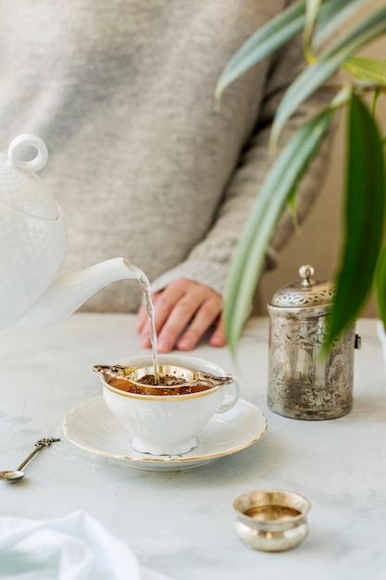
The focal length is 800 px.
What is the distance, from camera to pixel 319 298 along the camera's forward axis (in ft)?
2.87

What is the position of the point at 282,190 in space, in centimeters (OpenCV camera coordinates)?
(5, -6, 45)

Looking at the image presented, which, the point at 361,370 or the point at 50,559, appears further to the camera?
the point at 361,370

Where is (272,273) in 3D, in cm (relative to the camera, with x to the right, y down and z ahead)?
(22, -4, 217)

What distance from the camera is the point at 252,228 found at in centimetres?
47

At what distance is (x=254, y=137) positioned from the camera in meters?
1.68

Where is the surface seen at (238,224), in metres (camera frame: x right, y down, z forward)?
(0.09, -0.12, 1.50)

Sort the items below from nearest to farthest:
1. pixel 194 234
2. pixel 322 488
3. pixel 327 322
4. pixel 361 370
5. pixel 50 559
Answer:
pixel 50 559 → pixel 322 488 → pixel 327 322 → pixel 361 370 → pixel 194 234

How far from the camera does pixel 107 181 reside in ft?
5.07

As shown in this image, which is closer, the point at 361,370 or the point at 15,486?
the point at 15,486

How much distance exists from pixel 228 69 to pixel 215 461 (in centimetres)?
42

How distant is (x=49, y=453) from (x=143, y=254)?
0.80 meters

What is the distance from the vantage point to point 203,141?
1.55 m

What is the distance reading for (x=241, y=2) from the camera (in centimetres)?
151

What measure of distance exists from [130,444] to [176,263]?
808 mm

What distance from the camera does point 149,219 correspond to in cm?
156

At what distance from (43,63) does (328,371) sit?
3.05 ft

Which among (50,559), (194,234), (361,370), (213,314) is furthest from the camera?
(194,234)

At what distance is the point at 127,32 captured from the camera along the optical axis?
1502mm

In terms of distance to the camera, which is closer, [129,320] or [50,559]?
[50,559]

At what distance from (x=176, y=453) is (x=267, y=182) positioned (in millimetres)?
388

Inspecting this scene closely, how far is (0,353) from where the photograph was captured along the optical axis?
45.5 inches

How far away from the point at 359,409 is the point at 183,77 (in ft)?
2.72
